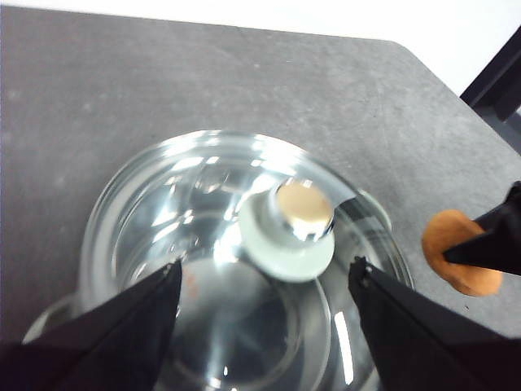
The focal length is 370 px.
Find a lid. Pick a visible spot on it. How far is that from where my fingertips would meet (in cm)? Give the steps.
Where the fingertips would meet: pixel (266, 270), depth ≈ 13.3 cm
Lid: pixel (256, 329), depth ≈ 35.3 cm
Ahead = object depth − fingertip depth = 35.3 − 13.3 = 22.0 cm
Right of the fingertips ≈ -1.0 cm
Down from the fingertips ≈ 10.0 cm
Straight-line distance = √(ahead² + right² + down²) = √(22.0² + (-1.0)² + 10.0²) = 24.2 cm
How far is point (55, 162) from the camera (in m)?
0.41
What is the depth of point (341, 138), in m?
0.65
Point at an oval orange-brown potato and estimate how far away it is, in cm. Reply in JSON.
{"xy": [449, 227], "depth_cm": 31.2}
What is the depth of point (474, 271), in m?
0.30
